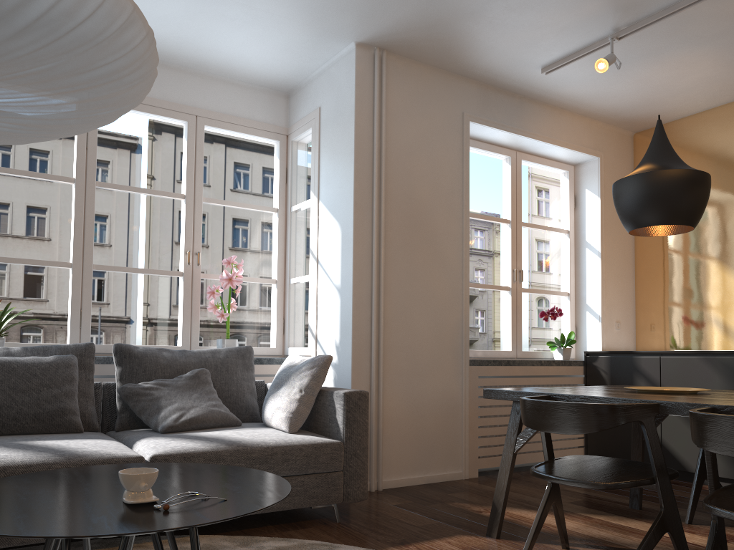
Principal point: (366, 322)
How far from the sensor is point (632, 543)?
2833mm

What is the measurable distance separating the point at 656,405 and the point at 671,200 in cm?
98

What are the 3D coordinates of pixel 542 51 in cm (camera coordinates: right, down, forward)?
(113, -174, 406)

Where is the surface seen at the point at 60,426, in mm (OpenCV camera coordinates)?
(-1462, 496, 3024)

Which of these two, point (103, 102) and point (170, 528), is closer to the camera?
point (170, 528)

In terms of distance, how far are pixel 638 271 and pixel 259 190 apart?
51002mm

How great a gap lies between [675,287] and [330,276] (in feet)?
9.57

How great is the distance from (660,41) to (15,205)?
188 ft

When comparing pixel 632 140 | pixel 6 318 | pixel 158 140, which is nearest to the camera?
pixel 6 318

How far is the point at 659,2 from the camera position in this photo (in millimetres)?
3488

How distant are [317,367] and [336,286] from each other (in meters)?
0.87

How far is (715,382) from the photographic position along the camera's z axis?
4137 mm

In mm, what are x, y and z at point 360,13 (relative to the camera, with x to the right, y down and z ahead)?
(-35, -1773, 3629)

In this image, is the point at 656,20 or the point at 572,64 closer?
the point at 656,20

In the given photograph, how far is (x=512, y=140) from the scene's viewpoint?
15.9 feet

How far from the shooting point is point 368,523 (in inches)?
123

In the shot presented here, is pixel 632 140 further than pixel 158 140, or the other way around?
pixel 158 140

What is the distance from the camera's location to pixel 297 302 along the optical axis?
30.5 metres

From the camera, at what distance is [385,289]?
4028 millimetres

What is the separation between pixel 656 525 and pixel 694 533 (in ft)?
3.31

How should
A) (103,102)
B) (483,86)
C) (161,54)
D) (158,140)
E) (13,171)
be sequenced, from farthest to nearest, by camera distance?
(158,140), (483,86), (161,54), (13,171), (103,102)

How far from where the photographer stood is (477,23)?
3.72 metres

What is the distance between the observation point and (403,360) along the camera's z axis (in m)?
4.08
